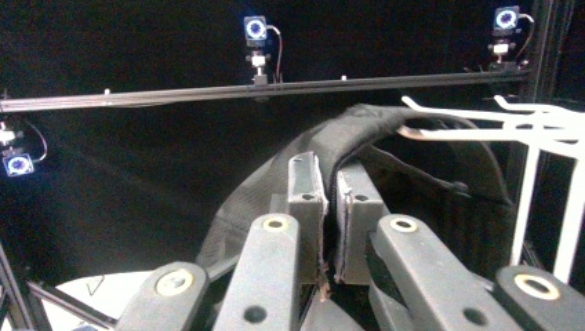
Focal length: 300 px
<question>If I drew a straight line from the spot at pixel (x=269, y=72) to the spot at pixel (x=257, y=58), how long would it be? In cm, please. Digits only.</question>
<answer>7.1</answer>
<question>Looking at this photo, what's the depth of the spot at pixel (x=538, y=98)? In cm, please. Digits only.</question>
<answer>118.6</answer>
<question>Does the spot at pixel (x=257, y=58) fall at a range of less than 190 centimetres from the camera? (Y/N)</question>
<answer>Y.</answer>
